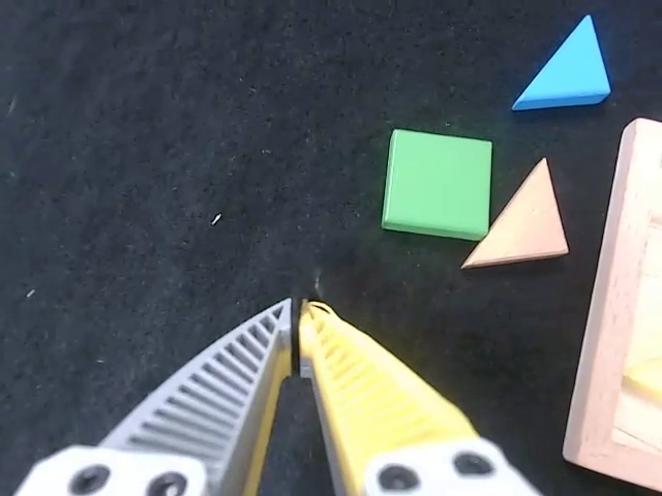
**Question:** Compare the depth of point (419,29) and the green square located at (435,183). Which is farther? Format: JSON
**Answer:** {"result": "point (419,29)"}

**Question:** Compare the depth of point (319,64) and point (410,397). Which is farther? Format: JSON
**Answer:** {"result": "point (319,64)"}

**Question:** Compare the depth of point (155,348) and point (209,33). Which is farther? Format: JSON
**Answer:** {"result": "point (209,33)"}

